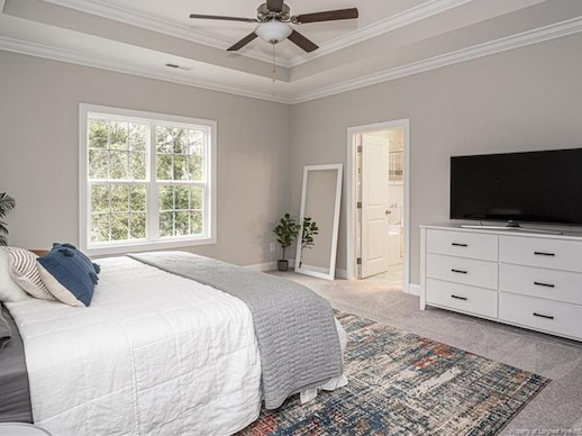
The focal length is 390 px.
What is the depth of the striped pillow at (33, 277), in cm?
199.5
